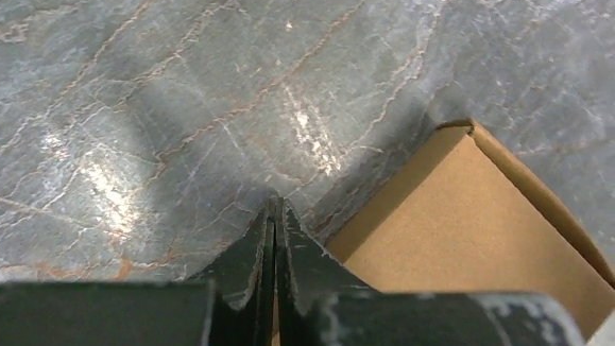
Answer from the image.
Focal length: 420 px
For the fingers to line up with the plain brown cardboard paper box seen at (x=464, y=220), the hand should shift 6 cm right.
